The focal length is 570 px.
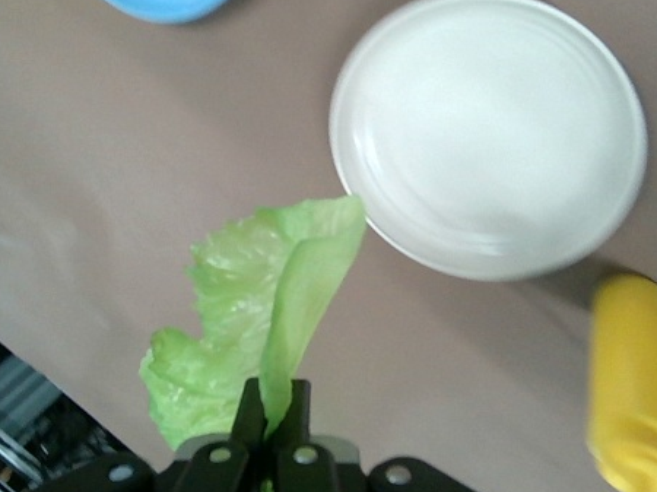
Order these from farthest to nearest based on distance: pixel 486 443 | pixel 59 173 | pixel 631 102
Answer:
1. pixel 59 173
2. pixel 486 443
3. pixel 631 102

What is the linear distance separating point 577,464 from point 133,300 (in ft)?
1.609

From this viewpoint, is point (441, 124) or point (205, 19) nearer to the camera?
point (441, 124)

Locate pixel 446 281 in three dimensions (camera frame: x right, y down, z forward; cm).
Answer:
(9.7, 2.8, 47.0)

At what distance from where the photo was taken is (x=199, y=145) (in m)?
0.497

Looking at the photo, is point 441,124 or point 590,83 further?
point 441,124

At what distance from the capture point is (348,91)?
39.5 centimetres

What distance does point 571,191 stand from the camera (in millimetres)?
377

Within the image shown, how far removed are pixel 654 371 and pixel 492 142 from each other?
0.555ft

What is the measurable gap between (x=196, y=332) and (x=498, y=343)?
334 mm

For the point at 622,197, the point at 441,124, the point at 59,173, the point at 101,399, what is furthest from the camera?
the point at 101,399

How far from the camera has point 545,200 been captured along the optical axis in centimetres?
39.1

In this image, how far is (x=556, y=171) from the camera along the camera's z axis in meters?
0.378

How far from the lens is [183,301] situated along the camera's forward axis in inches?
24.57

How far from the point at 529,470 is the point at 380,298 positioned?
222 mm

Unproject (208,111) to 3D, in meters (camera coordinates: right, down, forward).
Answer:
(-0.103, -0.115, 0.474)

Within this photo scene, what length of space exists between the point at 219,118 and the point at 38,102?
0.711ft

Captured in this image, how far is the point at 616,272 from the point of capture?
1.334 ft

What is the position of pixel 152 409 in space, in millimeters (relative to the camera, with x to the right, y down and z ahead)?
(-58, 54, 189)

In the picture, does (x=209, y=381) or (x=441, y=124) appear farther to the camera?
(x=441, y=124)

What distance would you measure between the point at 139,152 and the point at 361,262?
236mm

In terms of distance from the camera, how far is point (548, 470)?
0.538 metres

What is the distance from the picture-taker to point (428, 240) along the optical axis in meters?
0.430
